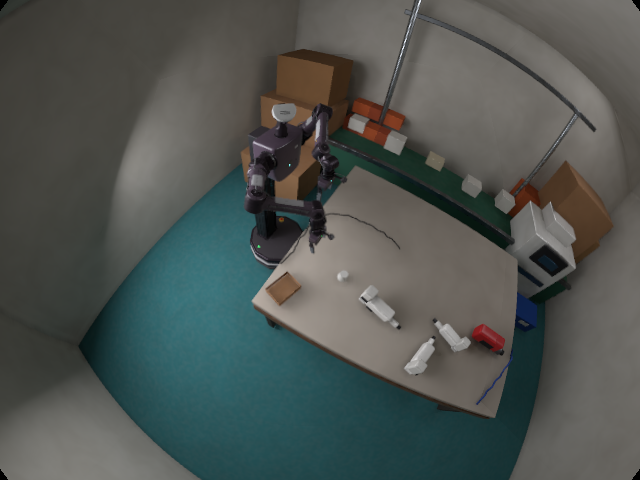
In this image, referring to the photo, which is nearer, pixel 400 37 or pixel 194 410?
pixel 194 410

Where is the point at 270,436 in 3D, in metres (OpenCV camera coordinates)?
(-0.409, 1.624, 1.458)

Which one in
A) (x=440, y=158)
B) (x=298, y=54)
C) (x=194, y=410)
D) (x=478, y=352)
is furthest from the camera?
(x=440, y=158)

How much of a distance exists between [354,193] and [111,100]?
84.55 inches

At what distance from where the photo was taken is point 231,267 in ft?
7.39

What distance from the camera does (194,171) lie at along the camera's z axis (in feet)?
7.70

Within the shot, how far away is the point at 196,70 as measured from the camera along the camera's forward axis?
5.210 feet

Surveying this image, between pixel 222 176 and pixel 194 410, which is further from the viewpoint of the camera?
pixel 222 176

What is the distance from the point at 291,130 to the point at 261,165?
0.33 metres

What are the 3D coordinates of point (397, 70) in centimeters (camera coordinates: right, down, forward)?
(84.3, -184.4, 202.6)

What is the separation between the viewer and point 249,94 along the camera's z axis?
2426 mm

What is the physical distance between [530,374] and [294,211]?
3480 mm

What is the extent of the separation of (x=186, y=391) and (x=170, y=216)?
1.85 m

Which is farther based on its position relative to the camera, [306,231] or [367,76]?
[367,76]

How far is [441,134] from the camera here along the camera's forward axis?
2.54 metres

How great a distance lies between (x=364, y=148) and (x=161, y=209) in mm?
2384

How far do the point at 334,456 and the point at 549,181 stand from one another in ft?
12.45

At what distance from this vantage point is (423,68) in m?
2.04

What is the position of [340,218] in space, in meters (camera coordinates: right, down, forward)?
(0.156, -0.164, 1.797)

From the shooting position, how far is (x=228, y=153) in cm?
272.6

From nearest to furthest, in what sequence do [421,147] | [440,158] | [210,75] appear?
[210,75]
[440,158]
[421,147]

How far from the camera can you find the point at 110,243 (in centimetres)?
164.2

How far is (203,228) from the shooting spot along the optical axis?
2.45 metres
